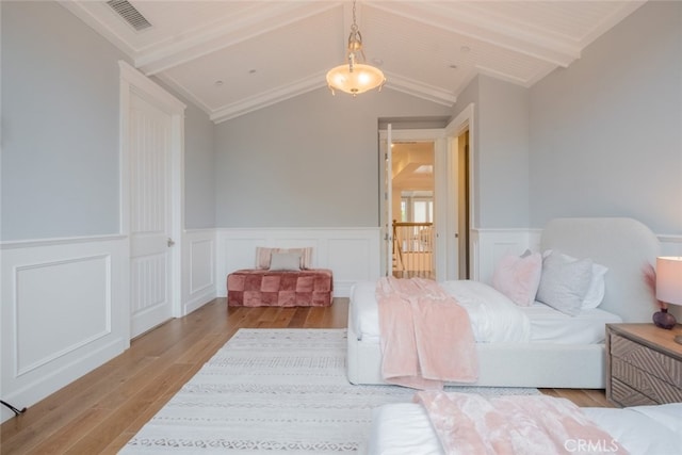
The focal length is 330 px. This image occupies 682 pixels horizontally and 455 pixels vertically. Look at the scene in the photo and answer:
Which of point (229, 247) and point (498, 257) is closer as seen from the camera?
point (498, 257)

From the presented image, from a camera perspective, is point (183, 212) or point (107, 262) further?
point (183, 212)

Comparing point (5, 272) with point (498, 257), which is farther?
point (498, 257)

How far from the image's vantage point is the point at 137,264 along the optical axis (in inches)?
130

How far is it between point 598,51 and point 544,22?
504 millimetres

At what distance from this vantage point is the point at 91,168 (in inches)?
101

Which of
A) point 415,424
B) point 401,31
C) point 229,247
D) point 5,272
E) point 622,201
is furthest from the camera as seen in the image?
point 229,247

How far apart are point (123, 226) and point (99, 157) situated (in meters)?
0.61

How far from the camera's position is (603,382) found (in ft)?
7.06

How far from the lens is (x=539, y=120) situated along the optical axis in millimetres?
3555

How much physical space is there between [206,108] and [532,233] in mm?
4516

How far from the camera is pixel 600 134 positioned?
8.90 ft

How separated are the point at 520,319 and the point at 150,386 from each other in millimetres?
2583

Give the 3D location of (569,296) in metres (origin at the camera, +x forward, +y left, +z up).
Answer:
(2.30, -1.61, -0.49)

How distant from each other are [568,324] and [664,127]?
56.7 inches

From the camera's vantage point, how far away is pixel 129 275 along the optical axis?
3.00 m

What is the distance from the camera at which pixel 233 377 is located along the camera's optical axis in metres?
2.39

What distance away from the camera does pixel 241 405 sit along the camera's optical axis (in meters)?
2.03

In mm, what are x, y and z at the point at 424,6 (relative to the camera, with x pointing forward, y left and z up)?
(2947, -753, 1986)

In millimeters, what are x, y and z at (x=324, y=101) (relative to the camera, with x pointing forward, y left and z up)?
(4973, 251, 1910)

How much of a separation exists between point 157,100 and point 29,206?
189 centimetres

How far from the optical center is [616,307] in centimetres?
234

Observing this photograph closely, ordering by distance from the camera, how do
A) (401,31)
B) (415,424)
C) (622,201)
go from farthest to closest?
(401,31) → (622,201) → (415,424)
